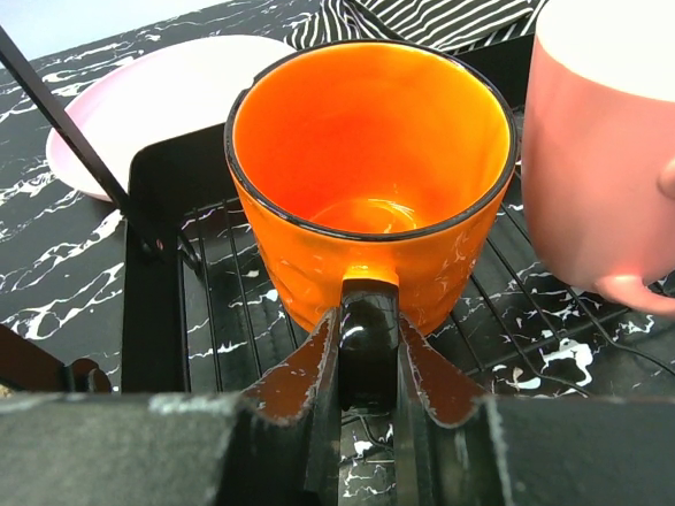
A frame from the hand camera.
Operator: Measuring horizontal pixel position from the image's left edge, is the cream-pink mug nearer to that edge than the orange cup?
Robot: no
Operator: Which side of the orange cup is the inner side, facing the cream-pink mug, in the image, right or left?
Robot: right
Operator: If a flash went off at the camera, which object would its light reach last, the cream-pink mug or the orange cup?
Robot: the orange cup
